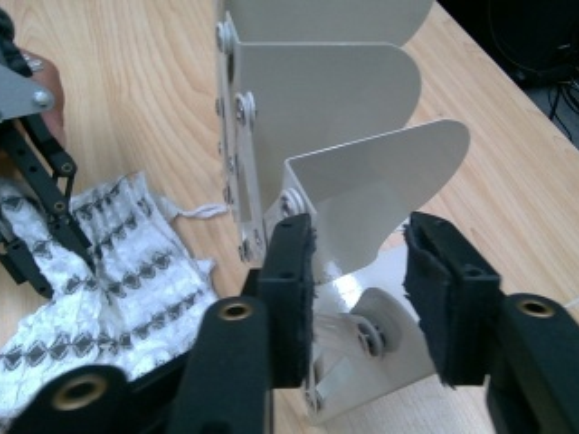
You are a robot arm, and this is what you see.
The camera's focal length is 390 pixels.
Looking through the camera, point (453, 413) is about 23.3 centimeters away.
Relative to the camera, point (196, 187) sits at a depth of 30.3 centimeters.
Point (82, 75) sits 35.3 centimeters from the camera.
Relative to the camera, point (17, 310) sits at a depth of 24.3 centimeters.
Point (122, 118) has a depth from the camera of 33.1 centimeters.
